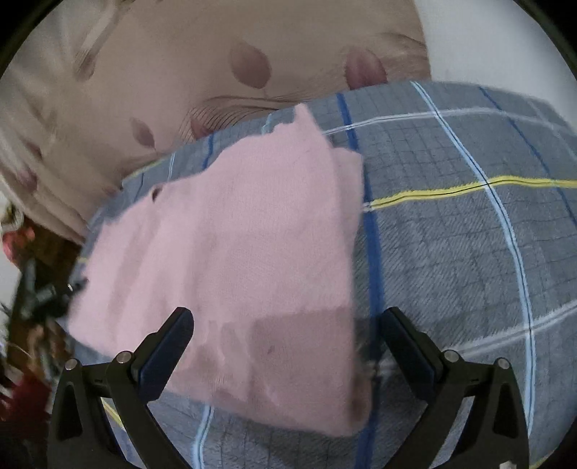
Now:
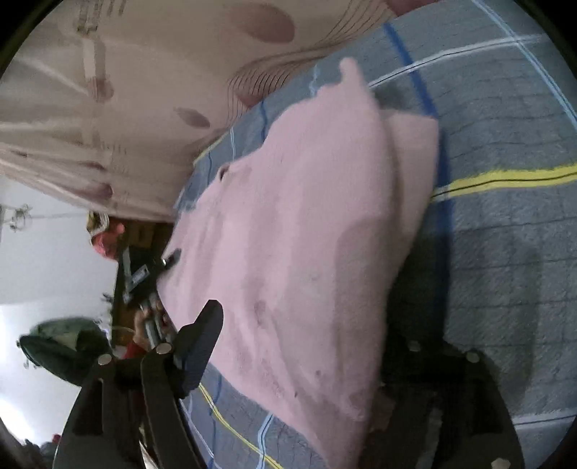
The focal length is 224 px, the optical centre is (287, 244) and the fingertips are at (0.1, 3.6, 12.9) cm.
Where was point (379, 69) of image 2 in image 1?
[324, 125]
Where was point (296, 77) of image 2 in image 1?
[250, 120]
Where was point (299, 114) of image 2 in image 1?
[250, 148]
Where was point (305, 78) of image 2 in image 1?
[259, 122]
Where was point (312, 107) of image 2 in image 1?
[263, 144]
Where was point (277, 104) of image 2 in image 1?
[225, 139]
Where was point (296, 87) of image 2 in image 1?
[249, 128]
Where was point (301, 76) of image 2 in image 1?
[255, 120]
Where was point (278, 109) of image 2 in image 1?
[226, 143]
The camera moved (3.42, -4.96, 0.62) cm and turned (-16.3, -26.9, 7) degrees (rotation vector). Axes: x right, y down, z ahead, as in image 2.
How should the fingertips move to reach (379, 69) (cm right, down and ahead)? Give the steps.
Match in image 1: (324, 125)
Lens distortion: too large to triangulate
Depth ~ 13.1 cm
Right of the camera ~ 7.7 cm
Down from the camera ~ -14.6 cm
From the fingertips = (right, down, depth) - fingertips = (7.7, -14.6, 13.1) - (0.1, 3.6, 12.9) = (7.6, -18.2, 0.2) cm
Would the fingertips close on that exact spot? no
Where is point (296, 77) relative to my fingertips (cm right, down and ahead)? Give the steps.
Match in image 1: (250, 120)
Lens distortion: too large to triangulate
Depth ~ 22.1 cm
Right of the camera ~ 1.2 cm
Down from the camera ~ -20.9 cm
From the fingertips = (right, down, depth) - fingertips = (1.2, -20.9, 22.1) - (0.1, 3.6, 12.9) = (1.1, -24.5, 9.2) cm
Would the fingertips close on that exact spot? no
